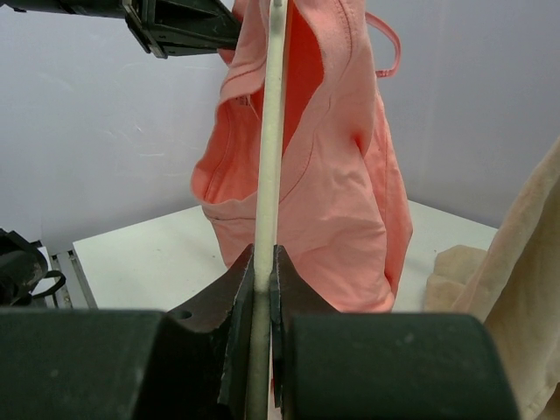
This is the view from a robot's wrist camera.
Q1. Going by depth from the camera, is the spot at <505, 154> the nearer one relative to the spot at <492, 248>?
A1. no

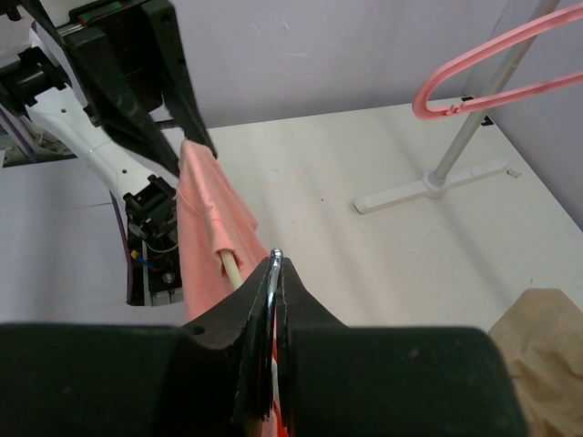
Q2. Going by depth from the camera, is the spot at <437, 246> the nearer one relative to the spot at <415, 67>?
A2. yes

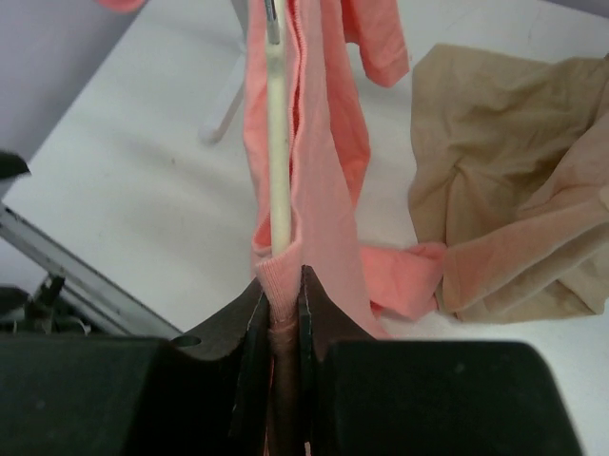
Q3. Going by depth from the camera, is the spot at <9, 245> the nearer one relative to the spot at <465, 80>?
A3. no

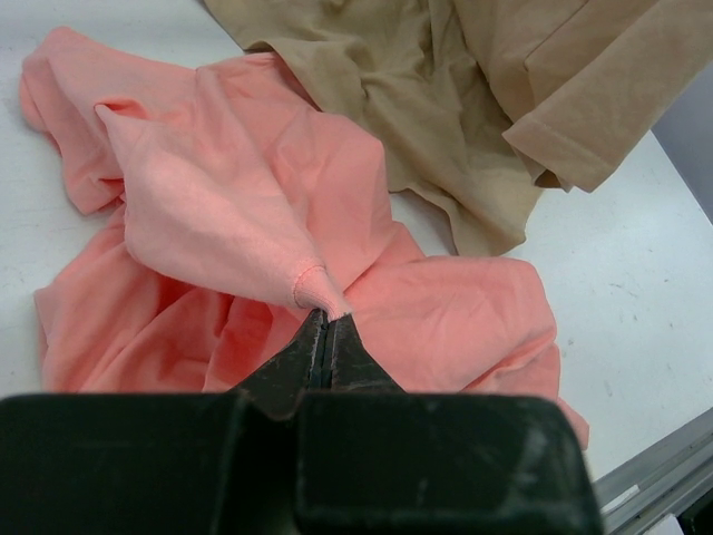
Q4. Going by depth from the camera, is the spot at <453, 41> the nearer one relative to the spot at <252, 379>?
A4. no

